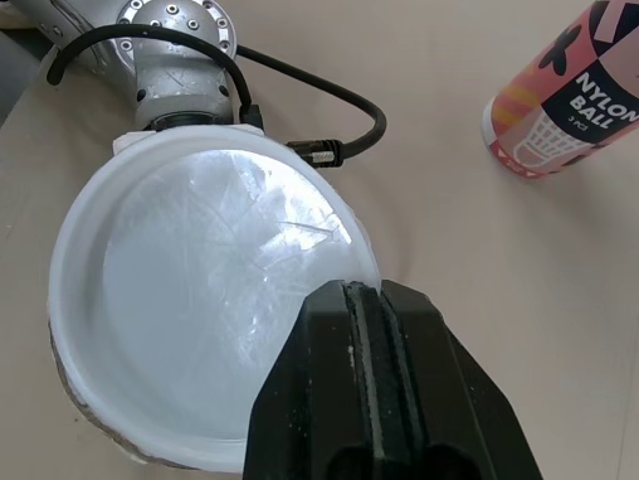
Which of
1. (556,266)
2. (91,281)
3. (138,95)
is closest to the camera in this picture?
(91,281)

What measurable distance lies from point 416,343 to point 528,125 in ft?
0.82

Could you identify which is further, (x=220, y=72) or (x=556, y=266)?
(x=556, y=266)

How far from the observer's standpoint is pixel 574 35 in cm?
23.6

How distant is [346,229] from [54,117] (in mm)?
221

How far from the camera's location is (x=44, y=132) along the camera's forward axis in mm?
256

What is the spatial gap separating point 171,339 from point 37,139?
204 mm

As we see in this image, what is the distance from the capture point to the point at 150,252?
106 millimetres

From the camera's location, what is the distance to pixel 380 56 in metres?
0.31

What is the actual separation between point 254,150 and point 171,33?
14.1cm

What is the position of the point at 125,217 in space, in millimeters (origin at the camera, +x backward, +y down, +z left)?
(-107, -5, 42)

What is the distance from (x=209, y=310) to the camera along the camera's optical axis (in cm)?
10.6

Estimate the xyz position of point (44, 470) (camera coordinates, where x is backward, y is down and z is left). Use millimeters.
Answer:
(-213, 103, 122)

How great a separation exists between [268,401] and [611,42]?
233mm

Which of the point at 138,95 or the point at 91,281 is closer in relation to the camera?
the point at 91,281

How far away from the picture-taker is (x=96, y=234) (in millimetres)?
103

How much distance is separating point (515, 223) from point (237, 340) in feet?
0.81

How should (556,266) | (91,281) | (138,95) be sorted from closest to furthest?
(91,281) < (138,95) < (556,266)

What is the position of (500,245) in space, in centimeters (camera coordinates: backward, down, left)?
(-29.8, 0.3, -11.1)

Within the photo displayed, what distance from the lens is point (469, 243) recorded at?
293 mm

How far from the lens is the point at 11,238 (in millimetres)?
237

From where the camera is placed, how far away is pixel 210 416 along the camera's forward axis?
0.10 metres

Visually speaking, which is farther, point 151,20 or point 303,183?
point 151,20
